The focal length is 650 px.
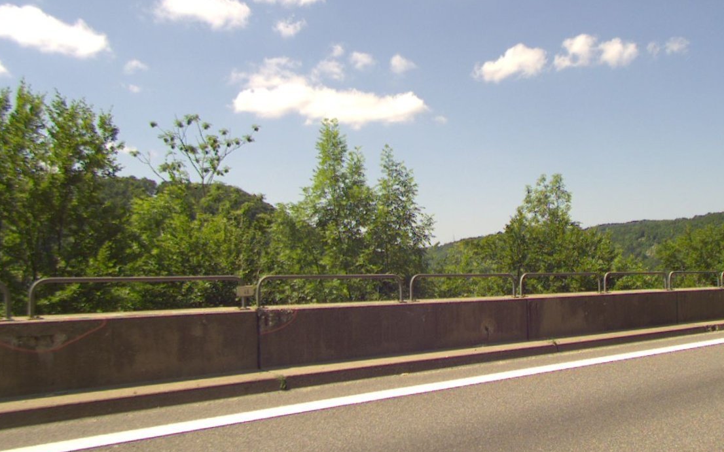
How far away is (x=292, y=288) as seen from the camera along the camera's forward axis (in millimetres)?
17131

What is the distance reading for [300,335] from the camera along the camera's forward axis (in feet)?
27.4

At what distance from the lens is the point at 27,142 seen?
39.7 ft

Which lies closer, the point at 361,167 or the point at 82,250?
the point at 82,250

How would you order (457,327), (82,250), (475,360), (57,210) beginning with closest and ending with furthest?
(475,360) < (457,327) < (57,210) < (82,250)

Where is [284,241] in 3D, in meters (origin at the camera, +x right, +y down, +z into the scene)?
(-2.00, 0.39, 17.24)

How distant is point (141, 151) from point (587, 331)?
15.5 meters

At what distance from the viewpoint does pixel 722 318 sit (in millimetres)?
14012

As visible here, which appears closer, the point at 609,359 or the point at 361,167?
the point at 609,359

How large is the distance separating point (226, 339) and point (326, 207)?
9111mm

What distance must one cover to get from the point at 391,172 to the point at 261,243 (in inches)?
168

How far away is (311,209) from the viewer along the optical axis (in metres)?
16.1

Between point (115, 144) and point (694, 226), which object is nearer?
point (115, 144)

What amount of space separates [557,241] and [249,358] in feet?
52.8

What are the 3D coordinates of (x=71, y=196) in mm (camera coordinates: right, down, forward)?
(-5870, -551, 13783)

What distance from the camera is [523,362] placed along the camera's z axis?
30.1 feet

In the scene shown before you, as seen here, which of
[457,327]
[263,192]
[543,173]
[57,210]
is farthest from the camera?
[543,173]

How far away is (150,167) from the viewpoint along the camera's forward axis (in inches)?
851

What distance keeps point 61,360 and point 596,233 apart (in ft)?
64.3

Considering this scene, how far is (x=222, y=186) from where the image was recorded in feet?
69.9

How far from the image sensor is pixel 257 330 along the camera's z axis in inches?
314

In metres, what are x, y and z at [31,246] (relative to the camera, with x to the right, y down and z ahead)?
(-6.33, 0.41, 13.09)

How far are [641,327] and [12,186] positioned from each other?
465 inches
